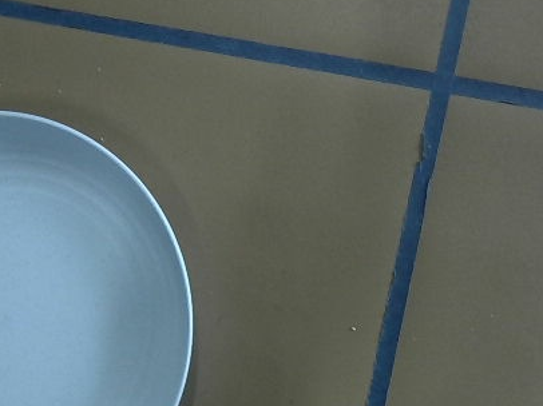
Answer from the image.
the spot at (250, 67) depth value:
35 cm
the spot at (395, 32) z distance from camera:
35 cm
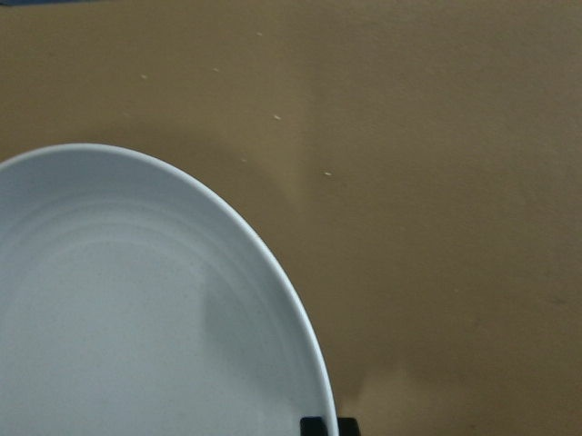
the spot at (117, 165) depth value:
17 cm
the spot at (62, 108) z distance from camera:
21 cm
